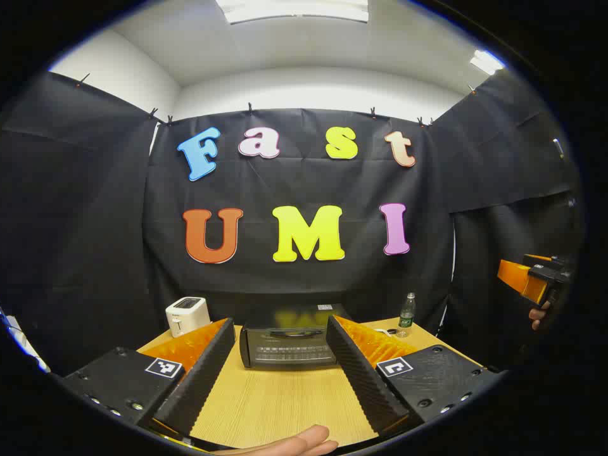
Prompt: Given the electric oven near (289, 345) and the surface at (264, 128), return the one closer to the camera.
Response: The electric oven near (289, 345).

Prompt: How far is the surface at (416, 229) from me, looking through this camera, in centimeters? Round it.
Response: 92 centimeters.

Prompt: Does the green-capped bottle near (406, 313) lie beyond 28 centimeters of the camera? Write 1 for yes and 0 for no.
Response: 1

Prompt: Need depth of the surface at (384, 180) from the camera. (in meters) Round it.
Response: 0.96 meters.

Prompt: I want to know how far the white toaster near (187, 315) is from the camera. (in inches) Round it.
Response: 22 inches.

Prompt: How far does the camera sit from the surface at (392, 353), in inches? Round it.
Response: 3 inches.

